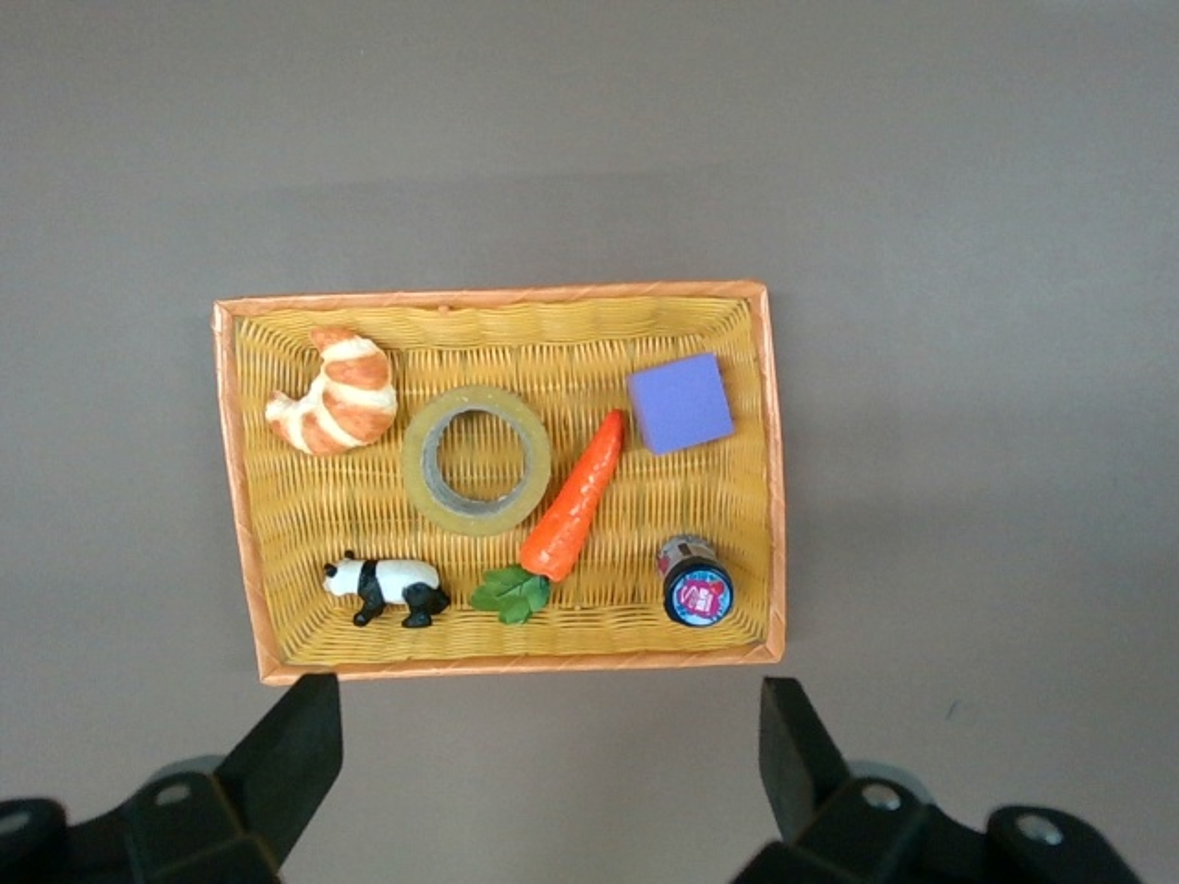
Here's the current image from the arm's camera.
A tally swapped the sizes of the two items. Which item, the tape or the basket at pixel column 562, row 348, did it record as the large one?
the tape
To drag the croissant toward the centre of the photo, which way should it be pulled, left or right?
right
Could the gripper sweep through the whole left half of the photo and hit the croissant?
yes
